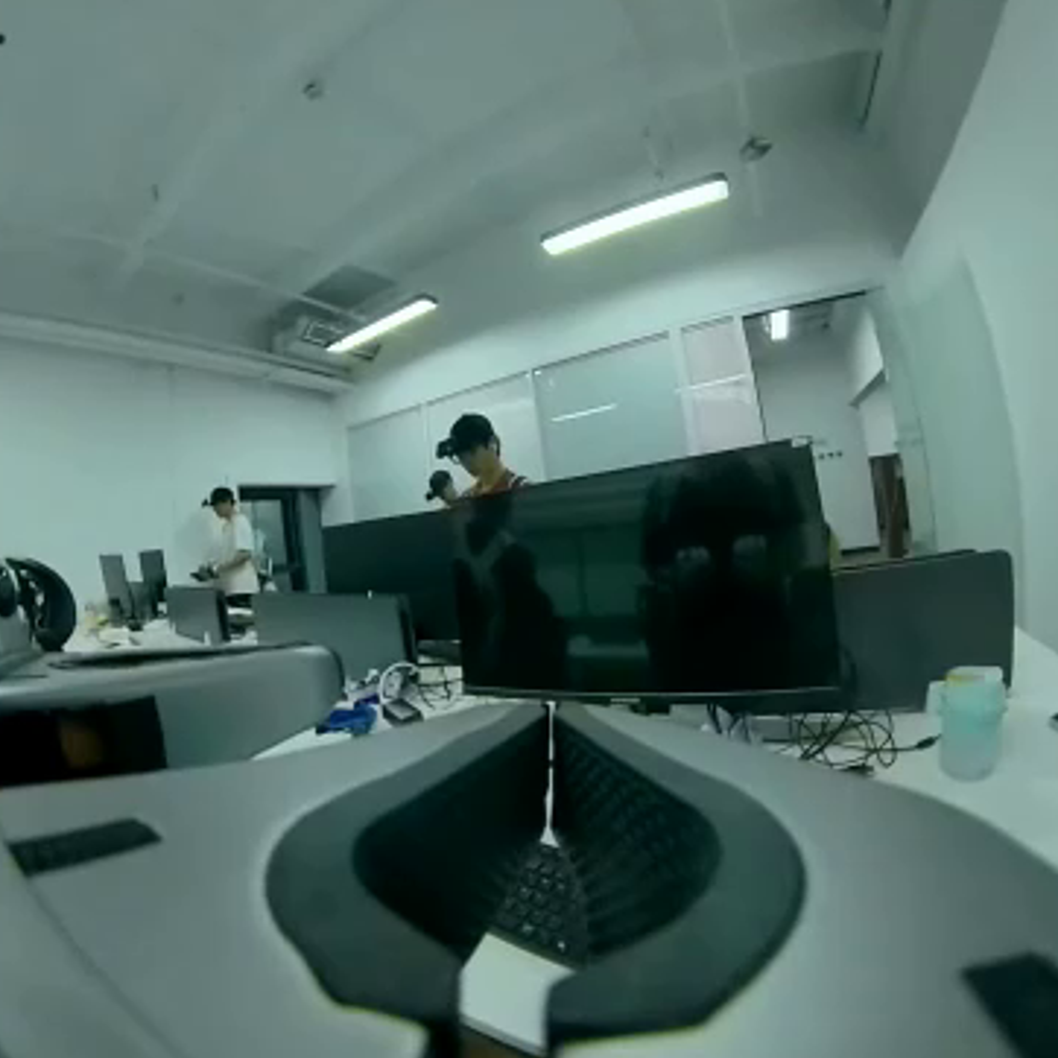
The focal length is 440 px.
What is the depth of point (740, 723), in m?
0.625
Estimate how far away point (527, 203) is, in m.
3.036
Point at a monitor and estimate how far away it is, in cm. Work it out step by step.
Pixel: (664, 580)
Edges: (631, 473), (654, 700)
Apparent size = sqrt((654 - 631)^2 + (700 - 473)^2) = 228 px
Actual size: about 34.8 cm
Depth = focal length * actual size / apparent size = 440 * 34.8 / 228 = 67.2 cm
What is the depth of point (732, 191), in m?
2.722
